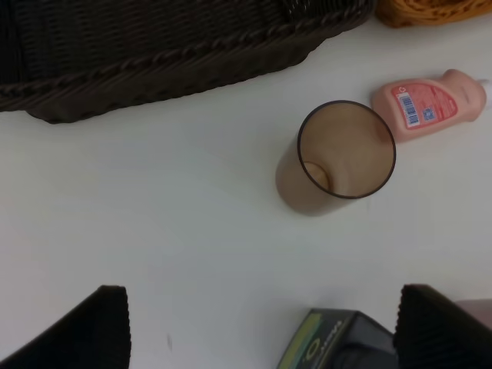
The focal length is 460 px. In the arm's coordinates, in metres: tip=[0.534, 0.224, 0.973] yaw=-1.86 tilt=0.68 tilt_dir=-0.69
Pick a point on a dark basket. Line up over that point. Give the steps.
Dark basket: pixel (81, 59)
Going straight down, the gripper lands at: (158, 293)
Error right in the image ≈ -0.067 m
Error up in the image ≈ 0.190 m
Image right, in the arm's axes = (cos(yaw), sin(yaw)) = (cos(-1.86), sin(-1.86)) = (-0.285, -0.958)
Image up, in the arm's axes = (-sin(yaw), cos(yaw)) = (0.958, -0.285)
Move = error right × image right + error up × image up = -0.067 × (-0.285, -0.958) + 0.190 × (0.958, -0.285) = (0.201, 0.010) m
New position = tip + move = (0.534, 0.224) + (0.201, 0.010) = (0.735, 0.234) m
Length of the move = √(0.201² + 0.010²) = 0.201 m
Lined up before the move (within 0.02 m)? 0.201 ≥ 0.02, so no
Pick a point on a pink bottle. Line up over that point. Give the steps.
Pink bottle: pixel (417, 108)
Going straight down, the gripper lands at: (158, 293)
Error right in the image ≈ 0.209 m
Error up in the image ≈ 0.153 m
Image right, in the arm's axes = (cos(yaw), sin(yaw)) = (cos(-1.86), sin(-1.86)) = (-0.285, -0.958)
Image up, in the arm's axes = (-sin(yaw), cos(yaw)) = (0.958, -0.285)
Move = error right × image right + error up × image up = 0.209 × (-0.285, -0.958) + 0.153 × (0.958, -0.285) = (0.087, -0.244) m
New position = tip + move = (0.534, 0.224) + (0.087, -0.244) = (0.621, -0.020) m
Length of the move = √(0.087² + (-0.244)²) = 0.259 m
Lined up before the move (within 0.02 m)? 0.259 ≥ 0.02, so no
